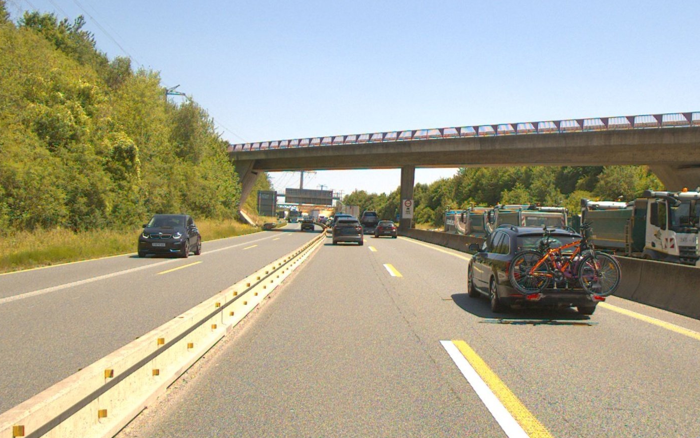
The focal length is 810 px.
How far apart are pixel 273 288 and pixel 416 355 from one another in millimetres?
7917

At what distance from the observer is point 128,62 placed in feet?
260

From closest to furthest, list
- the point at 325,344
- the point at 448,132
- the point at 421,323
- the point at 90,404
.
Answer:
the point at 90,404 → the point at 325,344 → the point at 421,323 → the point at 448,132

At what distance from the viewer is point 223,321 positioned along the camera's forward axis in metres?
10.7

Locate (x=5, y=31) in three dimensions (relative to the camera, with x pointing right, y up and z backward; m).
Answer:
(-18.19, 9.44, -43.59)

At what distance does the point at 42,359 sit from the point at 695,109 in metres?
57.4

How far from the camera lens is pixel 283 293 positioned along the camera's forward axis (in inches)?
655

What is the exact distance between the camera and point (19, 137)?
34.5 m

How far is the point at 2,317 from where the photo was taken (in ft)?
41.0

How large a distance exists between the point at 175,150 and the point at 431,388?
54670 mm

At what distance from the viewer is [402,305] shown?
14538 millimetres

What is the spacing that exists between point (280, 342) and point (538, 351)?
3.13 m

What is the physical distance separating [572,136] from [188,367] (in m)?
62.5

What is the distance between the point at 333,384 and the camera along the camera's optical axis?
755cm

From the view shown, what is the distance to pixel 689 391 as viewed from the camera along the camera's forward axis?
24.1 feet

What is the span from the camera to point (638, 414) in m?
6.41

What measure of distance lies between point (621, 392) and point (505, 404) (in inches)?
51.8

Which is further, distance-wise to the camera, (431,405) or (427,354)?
(427,354)

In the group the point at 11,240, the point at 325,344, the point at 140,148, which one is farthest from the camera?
the point at 140,148

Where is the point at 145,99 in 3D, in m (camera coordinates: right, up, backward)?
(-14.64, 8.16, -58.87)

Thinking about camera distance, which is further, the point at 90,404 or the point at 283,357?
the point at 283,357

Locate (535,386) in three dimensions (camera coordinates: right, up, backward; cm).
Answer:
(174, -149, -752)

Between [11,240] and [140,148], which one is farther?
[140,148]
